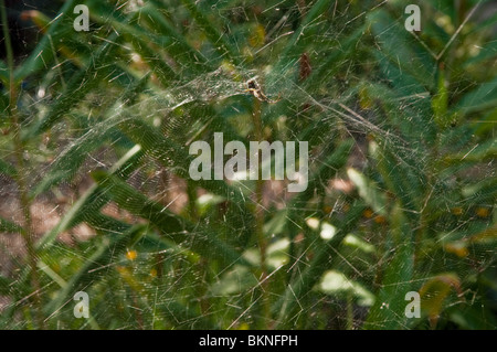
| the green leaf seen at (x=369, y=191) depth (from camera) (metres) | 0.650 |
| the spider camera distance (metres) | 0.644 |
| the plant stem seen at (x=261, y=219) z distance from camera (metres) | 0.645 |
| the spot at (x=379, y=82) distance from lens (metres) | 0.653 |
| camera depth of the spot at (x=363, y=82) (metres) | 0.648 |
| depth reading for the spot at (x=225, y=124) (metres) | 0.644 |
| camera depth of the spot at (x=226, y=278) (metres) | 0.643 |
